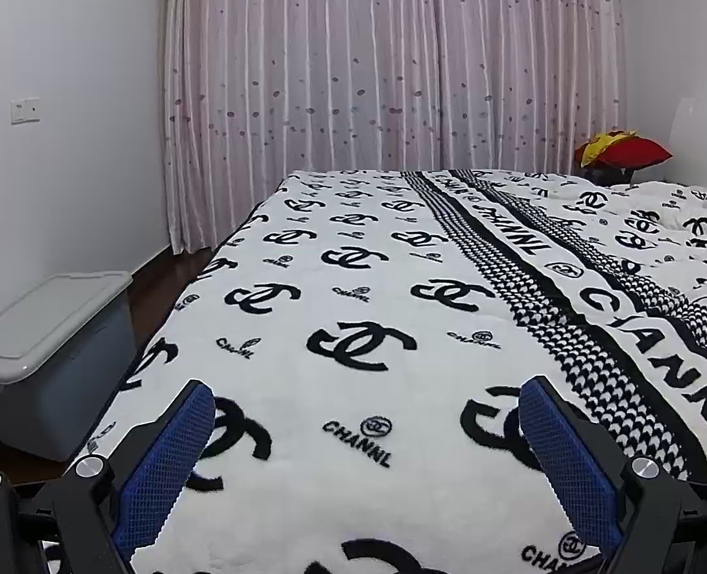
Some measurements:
Q1. depth from camera for pixel (x=334, y=156)
Report lengths in feet.
A1. 7.8 ft

Q2. Find the distance between pixel (x=646, y=205) and the camera. Report lengths in feet.
A2. 3.4 ft

Q3. Give me the depth of pixel (x=531, y=121). Report lengths in feet.
A3. 7.3 ft

Q4. Is the separation between pixel (x=576, y=140) and the camera under 10 ft?
A4. Yep

Q5. Range to pixel (x=686, y=104) (feet)?
A5. 5.0 ft

Q6. Calculate the distance from pixel (x=646, y=205) to pixel (x=576, y=140). Report lengths in feet.
A6. 4.9 ft

Q7. How much distance separates the camera from pixel (x=485, y=534) (feet)?
A7. 0.8 ft

Q8. If I'm looking through this camera, how far away is pixel (x=592, y=14) (feet)?
A8. 6.2 ft

